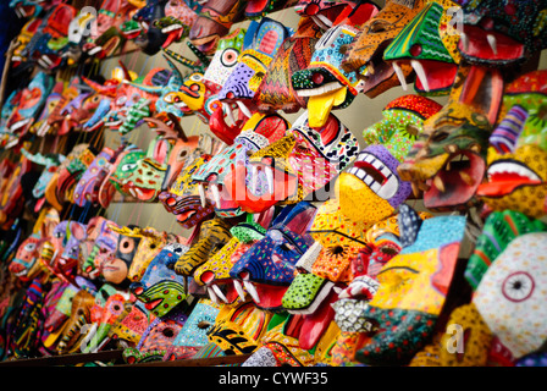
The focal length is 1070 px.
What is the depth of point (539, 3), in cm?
121.1
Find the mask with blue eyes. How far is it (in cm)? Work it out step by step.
Pixel: (275, 257)
Edges: (253, 299), (307, 202)
Apparent span = √((307 − 253)² + (299 − 202)²) = 111 px
Physical span ≈ 15.6 cm
Distance from the camera = focal length × physical span ÷ apparent span = 1070 × 15.6 ÷ 111 = 150.4 cm
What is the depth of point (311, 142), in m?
1.538
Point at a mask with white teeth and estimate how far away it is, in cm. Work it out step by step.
Pixel: (241, 160)
Edges: (215, 210), (274, 114)
Apparent span = √((274 − 215)² + (210 − 114)²) = 113 px
Physical span ≈ 17.5 cm
Distance from the camera = focal length × physical span ÷ apparent span = 1070 × 17.5 ÷ 113 = 165.7 cm
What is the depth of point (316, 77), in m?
1.499
